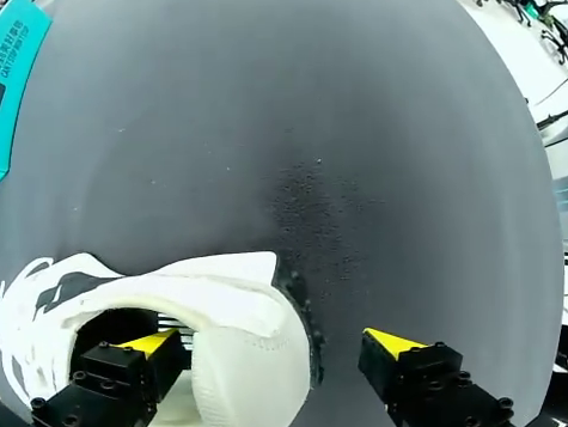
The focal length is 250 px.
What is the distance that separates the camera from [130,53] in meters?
0.187

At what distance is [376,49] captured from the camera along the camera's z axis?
0.597 ft

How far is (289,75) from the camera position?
17.8cm

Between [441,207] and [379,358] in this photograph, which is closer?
[379,358]

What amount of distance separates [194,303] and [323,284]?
104mm

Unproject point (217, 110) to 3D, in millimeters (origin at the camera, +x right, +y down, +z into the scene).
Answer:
(-49, -78, 175)

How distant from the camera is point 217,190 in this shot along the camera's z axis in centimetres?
16.8

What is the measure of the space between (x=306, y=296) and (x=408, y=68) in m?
0.210

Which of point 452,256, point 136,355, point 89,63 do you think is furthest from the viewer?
point 89,63

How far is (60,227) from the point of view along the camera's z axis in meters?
0.167

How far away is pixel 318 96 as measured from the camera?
0.576ft

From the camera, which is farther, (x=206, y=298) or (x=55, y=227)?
(x=55, y=227)

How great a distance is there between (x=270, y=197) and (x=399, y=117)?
12.0 centimetres

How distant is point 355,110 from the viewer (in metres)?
0.174

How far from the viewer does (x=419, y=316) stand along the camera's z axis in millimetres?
156

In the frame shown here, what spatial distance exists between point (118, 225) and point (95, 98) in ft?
0.465

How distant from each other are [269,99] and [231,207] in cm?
8.5

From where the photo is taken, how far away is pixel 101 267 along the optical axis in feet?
0.509

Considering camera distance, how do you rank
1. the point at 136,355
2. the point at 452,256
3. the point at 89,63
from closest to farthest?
1. the point at 136,355
2. the point at 452,256
3. the point at 89,63

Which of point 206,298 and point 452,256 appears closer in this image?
point 206,298

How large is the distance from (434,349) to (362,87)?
0.601ft

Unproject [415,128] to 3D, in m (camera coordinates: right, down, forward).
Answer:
(0.104, -0.069, 0.173)

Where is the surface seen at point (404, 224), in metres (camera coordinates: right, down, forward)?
(0.085, 0.006, 0.164)
